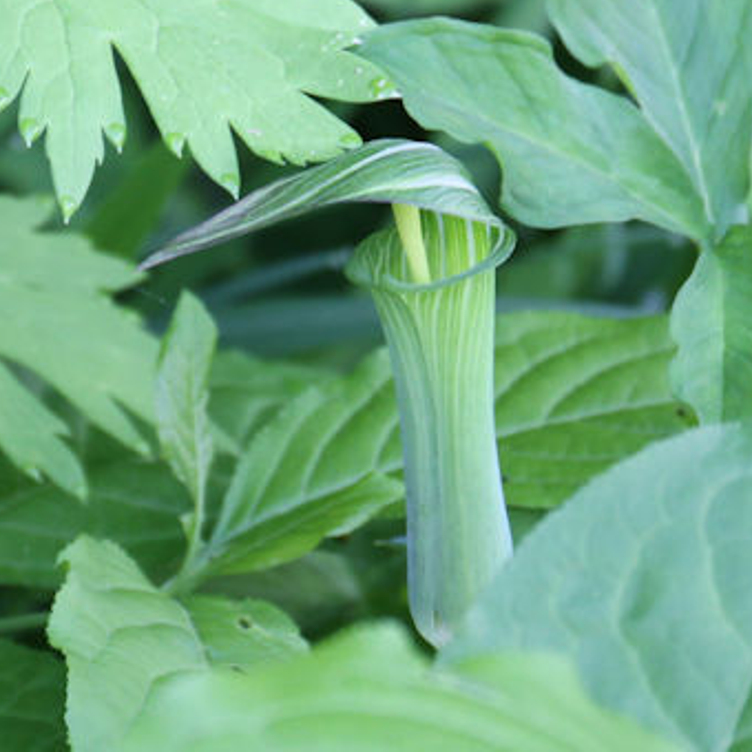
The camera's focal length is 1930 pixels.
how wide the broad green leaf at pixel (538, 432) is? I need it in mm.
43 mm
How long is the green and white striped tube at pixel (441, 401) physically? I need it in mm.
70 mm
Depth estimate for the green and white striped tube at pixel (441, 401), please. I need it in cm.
31.9 cm
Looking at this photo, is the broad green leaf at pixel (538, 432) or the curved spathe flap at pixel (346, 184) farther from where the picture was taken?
the broad green leaf
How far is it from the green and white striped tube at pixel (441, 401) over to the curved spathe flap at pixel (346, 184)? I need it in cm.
4.1 cm
